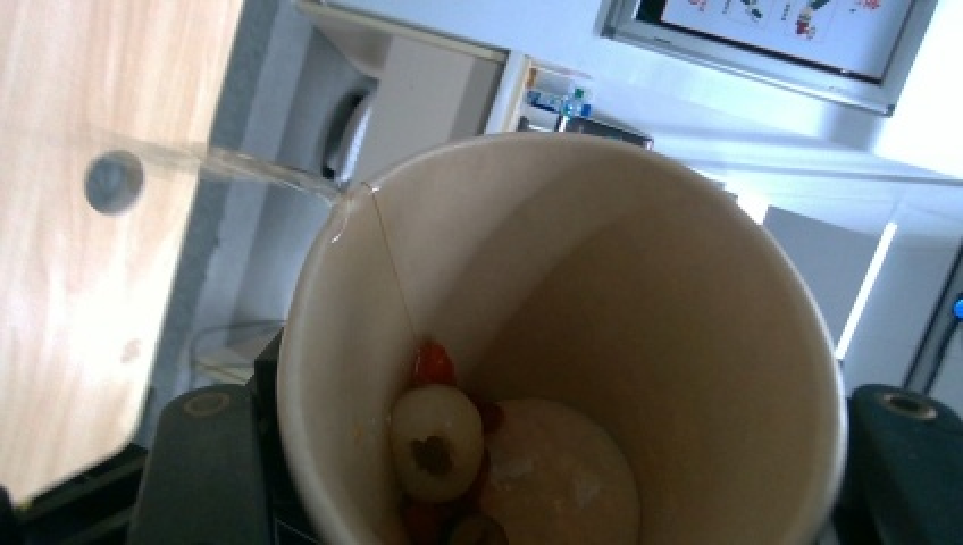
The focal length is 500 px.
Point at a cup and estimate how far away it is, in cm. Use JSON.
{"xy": [659, 282], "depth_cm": 9.7}
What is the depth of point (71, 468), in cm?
40.4
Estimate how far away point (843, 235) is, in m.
2.03
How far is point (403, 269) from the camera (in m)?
0.10
